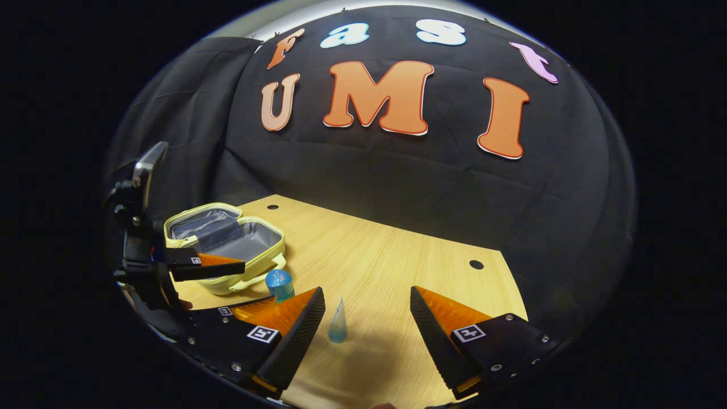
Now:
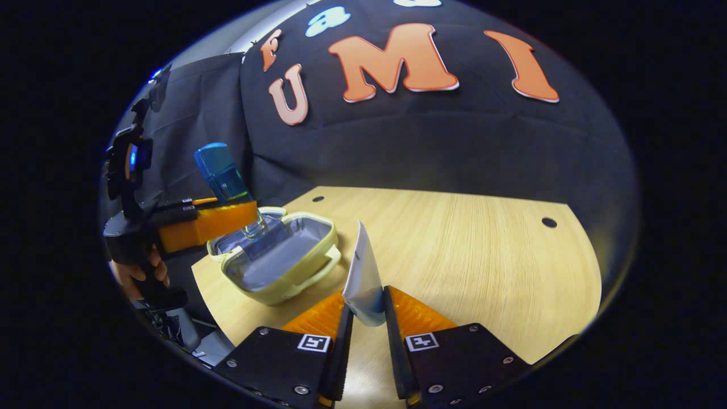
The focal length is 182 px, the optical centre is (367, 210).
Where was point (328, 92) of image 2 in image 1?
[312, 110]
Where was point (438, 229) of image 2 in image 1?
[372, 254]
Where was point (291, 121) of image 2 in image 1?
[269, 127]
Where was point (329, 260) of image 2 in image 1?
[275, 265]
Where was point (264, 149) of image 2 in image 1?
[236, 146]
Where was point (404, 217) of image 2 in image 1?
[344, 239]
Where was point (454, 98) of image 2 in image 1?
[417, 144]
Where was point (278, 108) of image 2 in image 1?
[262, 111]
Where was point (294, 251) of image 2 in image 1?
[244, 251]
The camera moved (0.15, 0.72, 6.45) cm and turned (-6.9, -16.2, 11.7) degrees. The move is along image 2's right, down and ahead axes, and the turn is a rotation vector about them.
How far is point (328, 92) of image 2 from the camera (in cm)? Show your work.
Same point in image 1: (312, 110)
Lens distortion: too large to triangulate
Depth by eye ≈ 49.5 cm
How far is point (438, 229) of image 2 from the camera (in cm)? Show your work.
Same point in image 1: (372, 254)
Lens distortion: small
Without the rotation = (372, 254) rotated by (6.9, 16.2, -11.7) degrees = (431, 226)
Disparity in x = 431 − 438 = -7 px, too small to triangulate
Depth by eye ≈ 42.7 cm
